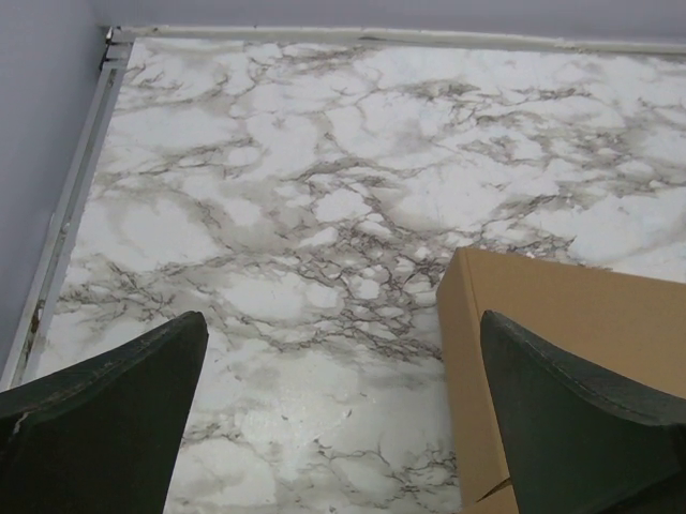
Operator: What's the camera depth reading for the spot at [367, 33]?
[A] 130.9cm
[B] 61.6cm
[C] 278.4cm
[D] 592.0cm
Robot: B
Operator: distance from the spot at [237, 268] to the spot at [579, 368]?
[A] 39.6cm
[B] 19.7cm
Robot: A
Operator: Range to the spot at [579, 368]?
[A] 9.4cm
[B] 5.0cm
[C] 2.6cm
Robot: A
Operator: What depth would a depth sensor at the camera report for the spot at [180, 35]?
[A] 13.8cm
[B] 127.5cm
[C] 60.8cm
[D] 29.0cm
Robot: C
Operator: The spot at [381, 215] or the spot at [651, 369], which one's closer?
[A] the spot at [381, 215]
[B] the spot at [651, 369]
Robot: B
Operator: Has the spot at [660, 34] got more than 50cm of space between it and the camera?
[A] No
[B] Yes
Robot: B
